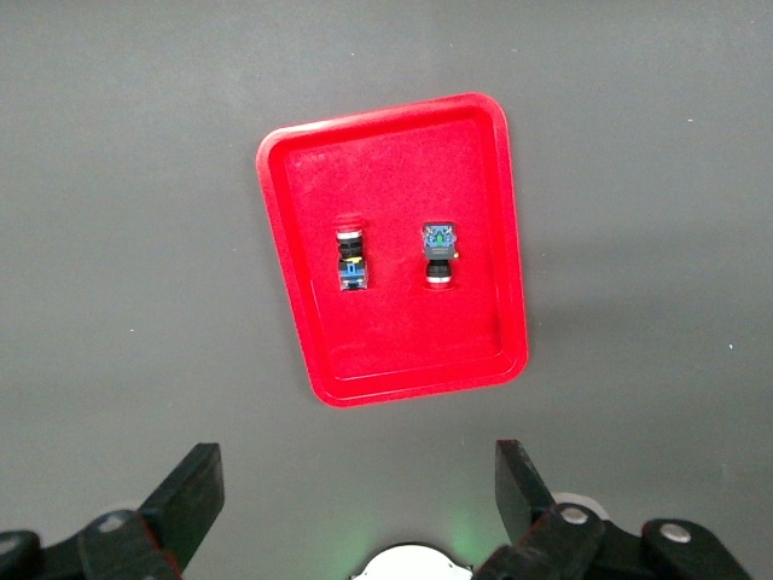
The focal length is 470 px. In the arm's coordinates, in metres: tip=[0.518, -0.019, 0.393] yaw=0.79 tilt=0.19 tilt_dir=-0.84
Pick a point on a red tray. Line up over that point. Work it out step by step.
Red tray: pixel (400, 349)
Where the gripper would land: (384, 254)
Offset right in the picture ≈ 0.017 m
Offset up in the picture ≈ -0.121 m
Picture right, in the arm's axes = (cos(yaw), sin(yaw)) = (cos(0.79), sin(0.79)) = (0.704, 0.710)
Picture up, in the arm's axes = (-sin(yaw), cos(yaw)) = (-0.710, 0.704)
Move = offset right × picture right + offset up × picture up = 0.017 × (0.704, 0.710) + (-0.121) × (-0.710, 0.704) = (0.098, -0.073) m
Goal = tip + move = (0.518, -0.019) + (0.098, -0.073) = (0.616, -0.092) m
Length of the move = √(0.098² + (-0.073)²) = 0.122 m
Already lined up (within 0.02 m)? 0.122 ≥ 0.02, so no
